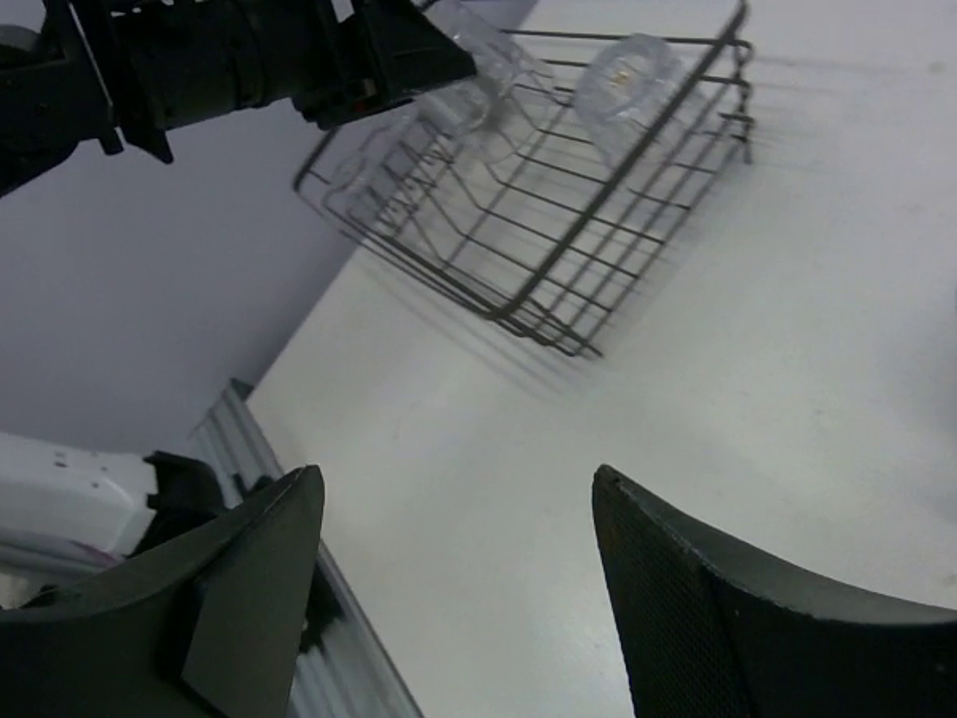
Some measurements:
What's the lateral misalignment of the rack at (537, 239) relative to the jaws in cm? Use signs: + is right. +6.9
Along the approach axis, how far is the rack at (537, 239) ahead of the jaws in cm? 37.5
